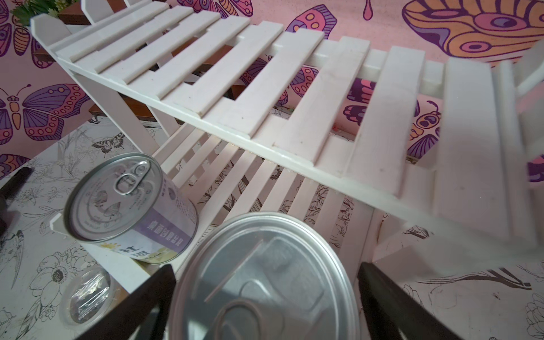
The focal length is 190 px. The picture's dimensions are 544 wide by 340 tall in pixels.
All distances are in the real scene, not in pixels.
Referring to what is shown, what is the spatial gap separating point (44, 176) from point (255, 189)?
54.8 cm

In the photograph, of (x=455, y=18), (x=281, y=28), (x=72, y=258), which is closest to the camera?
(x=281, y=28)

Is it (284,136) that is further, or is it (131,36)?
(131,36)

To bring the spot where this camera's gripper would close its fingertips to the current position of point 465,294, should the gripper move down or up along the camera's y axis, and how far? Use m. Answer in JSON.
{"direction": "down", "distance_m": 0.120}

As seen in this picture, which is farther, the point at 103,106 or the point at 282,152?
the point at 103,106

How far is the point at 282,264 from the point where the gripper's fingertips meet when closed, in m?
0.015

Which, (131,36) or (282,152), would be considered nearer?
(282,152)

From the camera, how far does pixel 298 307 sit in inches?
3.06

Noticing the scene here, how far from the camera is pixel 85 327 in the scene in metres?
0.237

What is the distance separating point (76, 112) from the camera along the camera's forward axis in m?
0.574

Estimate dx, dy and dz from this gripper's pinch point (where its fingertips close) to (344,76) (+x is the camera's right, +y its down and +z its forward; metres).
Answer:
(0.042, -0.098, 0.011)

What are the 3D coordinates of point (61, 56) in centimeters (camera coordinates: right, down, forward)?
(-15.7, -7.9, 14.5)

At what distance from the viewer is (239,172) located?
255mm

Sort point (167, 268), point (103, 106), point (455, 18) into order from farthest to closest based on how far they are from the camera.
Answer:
point (455, 18) → point (103, 106) → point (167, 268)

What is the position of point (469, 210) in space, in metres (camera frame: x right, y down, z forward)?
(0.068, 0.014, 0.065)

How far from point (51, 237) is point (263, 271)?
1.664 feet

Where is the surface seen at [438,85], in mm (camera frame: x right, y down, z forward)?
(91, -40, 101)

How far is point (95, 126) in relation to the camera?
52.6 centimetres

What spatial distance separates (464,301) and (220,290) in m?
0.377

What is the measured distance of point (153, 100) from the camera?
11.3cm

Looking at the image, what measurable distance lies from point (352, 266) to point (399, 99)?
0.153 metres

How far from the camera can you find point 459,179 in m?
0.071

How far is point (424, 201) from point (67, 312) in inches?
15.64

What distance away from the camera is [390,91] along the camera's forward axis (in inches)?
3.85

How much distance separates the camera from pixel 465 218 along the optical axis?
63 mm

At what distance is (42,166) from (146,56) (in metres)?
0.570

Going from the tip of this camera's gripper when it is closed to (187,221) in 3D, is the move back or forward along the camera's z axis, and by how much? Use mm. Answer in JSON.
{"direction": "forward", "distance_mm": 102}
